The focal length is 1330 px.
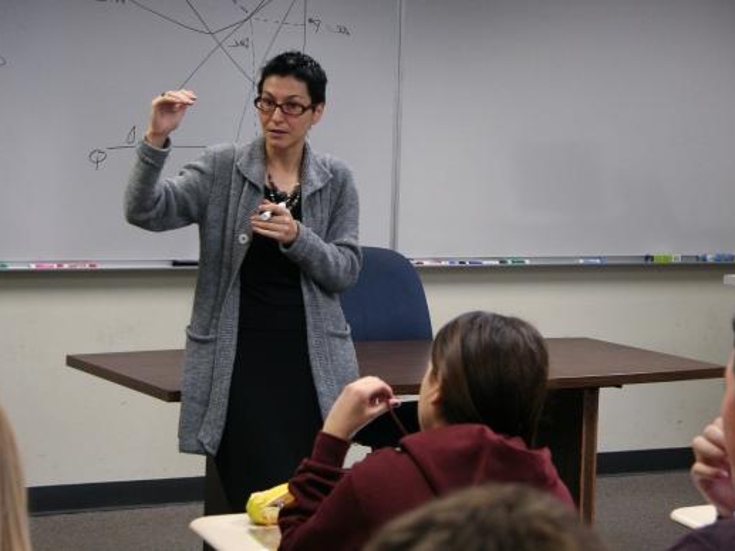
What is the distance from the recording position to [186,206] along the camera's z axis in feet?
9.86

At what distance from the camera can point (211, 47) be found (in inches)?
177

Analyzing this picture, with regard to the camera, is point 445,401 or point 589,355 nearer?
point 445,401

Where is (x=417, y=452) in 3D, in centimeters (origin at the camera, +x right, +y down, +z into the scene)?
(7, 25, 187)

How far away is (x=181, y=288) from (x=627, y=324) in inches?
74.1

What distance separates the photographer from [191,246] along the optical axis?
15.0 ft

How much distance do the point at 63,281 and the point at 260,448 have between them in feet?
5.61

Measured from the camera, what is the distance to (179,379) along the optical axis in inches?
126

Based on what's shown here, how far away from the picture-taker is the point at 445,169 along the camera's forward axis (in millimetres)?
4921

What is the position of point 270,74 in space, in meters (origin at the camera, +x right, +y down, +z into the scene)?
(-0.22, -0.46, 3.07)

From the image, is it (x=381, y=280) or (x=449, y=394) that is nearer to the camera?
(x=449, y=394)

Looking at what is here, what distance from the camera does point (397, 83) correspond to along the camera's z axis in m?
4.79

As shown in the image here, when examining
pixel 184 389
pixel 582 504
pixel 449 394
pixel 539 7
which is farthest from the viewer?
pixel 539 7

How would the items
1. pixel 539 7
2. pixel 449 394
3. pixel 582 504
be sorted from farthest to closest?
pixel 539 7
pixel 582 504
pixel 449 394

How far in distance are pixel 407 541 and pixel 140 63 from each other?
150 inches

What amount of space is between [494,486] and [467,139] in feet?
13.7

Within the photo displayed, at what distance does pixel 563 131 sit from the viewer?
16.8 feet

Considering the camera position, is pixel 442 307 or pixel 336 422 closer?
pixel 336 422

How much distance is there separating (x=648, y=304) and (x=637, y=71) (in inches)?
37.6

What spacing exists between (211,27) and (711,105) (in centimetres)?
212

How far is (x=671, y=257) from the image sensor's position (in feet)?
17.6

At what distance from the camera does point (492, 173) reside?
5.01 meters

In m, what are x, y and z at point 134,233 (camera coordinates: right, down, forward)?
(-0.79, -0.14, 4.50)
